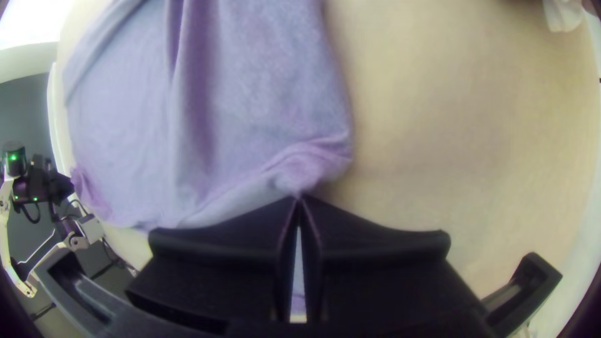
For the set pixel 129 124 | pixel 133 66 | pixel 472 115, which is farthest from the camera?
pixel 129 124

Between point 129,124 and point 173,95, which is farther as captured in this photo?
point 129,124

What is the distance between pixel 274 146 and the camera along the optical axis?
4.95 inches

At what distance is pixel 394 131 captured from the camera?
0.381ft

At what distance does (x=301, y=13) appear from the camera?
4.34 inches

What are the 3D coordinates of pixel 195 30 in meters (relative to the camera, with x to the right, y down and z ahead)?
(-0.073, -0.078, 0.121)

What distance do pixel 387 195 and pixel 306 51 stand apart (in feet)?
0.325

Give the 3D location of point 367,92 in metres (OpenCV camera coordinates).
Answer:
(0.038, -0.029, 0.115)

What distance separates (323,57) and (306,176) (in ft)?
0.215

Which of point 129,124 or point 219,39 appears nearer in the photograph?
point 219,39

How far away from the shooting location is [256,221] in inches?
2.45

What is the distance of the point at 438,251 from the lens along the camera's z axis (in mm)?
38

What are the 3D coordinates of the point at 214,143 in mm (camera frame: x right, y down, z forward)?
(-60, 0, 141)

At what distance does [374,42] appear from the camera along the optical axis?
108 mm

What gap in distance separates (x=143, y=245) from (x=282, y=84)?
335 millimetres

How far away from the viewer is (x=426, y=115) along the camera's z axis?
0.109 metres

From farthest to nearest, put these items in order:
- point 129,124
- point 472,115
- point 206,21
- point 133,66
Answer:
point 129,124 > point 133,66 > point 206,21 > point 472,115

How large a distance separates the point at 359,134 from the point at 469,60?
3.38 inches

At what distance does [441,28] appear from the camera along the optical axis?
9.3 cm

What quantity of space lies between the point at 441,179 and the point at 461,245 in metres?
0.066

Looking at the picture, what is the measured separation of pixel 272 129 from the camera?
0.407 ft

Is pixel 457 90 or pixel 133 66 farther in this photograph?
pixel 133 66

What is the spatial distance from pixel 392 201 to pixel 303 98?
85 mm
